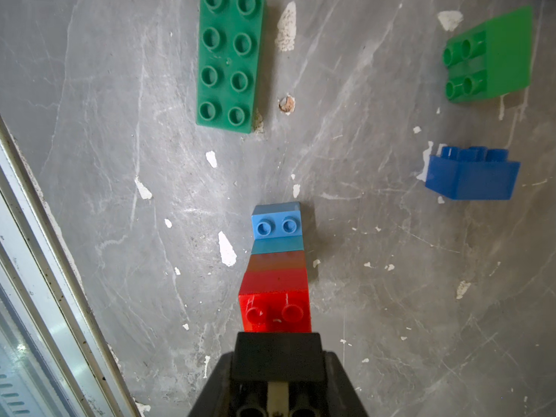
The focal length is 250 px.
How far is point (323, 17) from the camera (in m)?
0.144
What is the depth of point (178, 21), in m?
0.148
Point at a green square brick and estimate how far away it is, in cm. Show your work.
Location: (231, 14)
Edge pixels: (198, 61), (258, 64)
Apparent span = sqrt((258 - 198)^2 + (64 - 61)^2) = 60 px
True span ≈ 3.1 cm
Distance = focal length * true span / apparent span = 250 * 3.1 / 60 = 12.9 cm
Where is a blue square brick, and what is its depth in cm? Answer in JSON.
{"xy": [467, 174], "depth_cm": 13.8}
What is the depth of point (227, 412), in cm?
7.5
